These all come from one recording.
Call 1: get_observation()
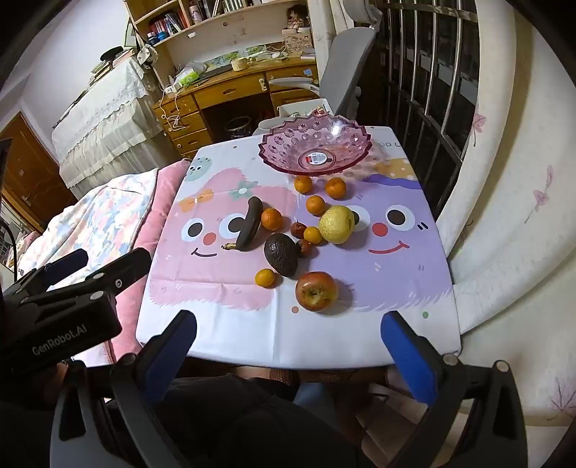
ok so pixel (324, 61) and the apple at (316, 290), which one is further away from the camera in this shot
pixel (324, 61)

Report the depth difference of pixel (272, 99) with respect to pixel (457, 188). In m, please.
0.887 m

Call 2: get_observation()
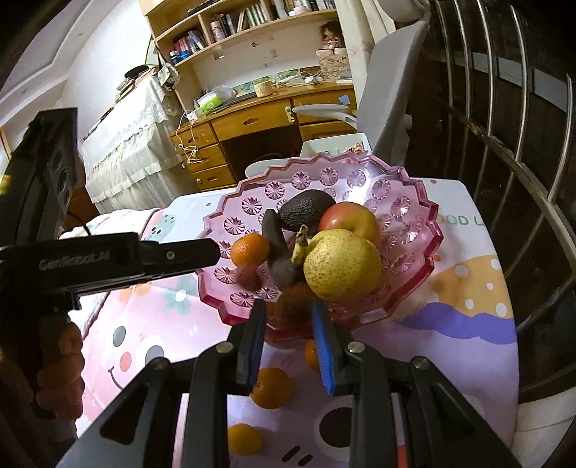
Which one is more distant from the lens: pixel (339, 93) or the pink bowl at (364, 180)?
pixel (339, 93)

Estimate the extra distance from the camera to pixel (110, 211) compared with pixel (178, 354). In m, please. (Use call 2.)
1.471 m

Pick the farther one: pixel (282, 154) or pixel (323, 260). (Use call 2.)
pixel (282, 154)

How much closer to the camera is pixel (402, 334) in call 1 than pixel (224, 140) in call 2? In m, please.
1.099 m

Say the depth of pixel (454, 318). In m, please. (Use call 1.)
0.298 m

